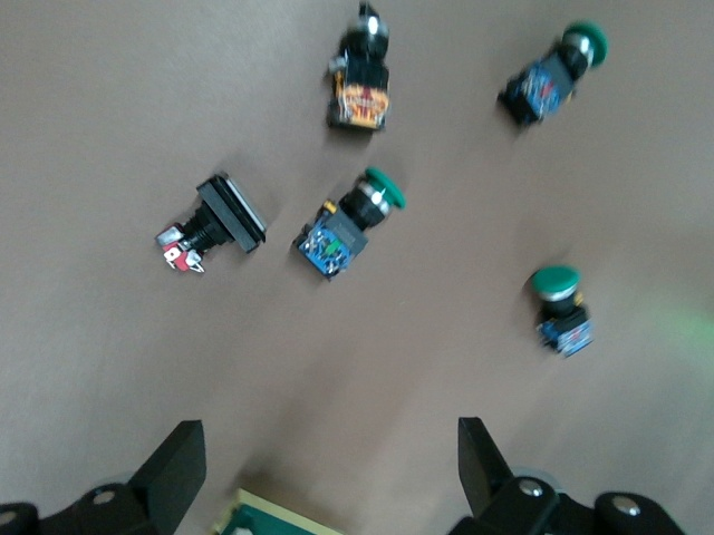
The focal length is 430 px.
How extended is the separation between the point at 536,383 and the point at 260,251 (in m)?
0.293

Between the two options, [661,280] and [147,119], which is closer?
[147,119]

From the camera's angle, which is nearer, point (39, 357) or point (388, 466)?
point (39, 357)

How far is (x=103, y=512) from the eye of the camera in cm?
9.8

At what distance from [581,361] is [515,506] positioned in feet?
1.260

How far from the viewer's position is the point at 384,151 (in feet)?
1.040

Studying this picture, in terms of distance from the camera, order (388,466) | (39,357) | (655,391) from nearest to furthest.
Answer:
(39,357) → (388,466) → (655,391)

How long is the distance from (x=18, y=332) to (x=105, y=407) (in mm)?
72

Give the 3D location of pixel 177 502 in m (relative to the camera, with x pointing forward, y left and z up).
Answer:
(0.127, 0.054, -0.069)

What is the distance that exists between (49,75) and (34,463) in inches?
9.68

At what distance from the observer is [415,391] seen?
372 mm

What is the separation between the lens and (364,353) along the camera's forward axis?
34.7cm

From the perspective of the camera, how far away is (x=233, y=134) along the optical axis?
0.281m

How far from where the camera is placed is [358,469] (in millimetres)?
370

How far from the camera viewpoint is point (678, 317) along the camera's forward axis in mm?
464

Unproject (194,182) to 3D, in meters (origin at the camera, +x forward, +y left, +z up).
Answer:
(0.280, 0.107, 0.057)

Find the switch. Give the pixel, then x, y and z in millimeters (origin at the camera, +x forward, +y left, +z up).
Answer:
(269, 517), at (330, 69, -191)

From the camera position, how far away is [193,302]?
29.5 cm
